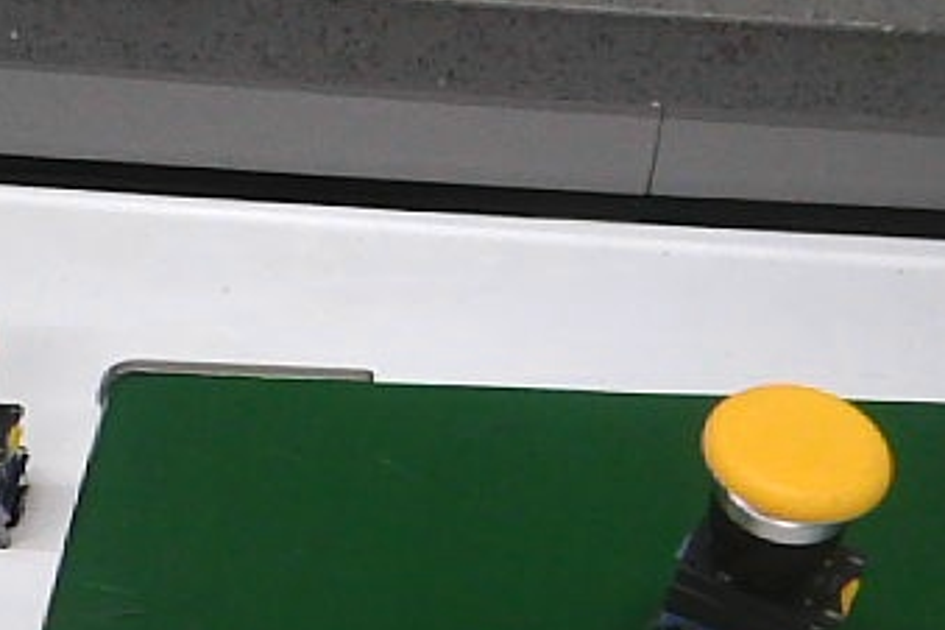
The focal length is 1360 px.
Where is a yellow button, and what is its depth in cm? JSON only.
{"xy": [804, 458], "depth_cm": 28.3}
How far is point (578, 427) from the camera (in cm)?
39.3
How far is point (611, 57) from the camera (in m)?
0.526
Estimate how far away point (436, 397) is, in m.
0.400
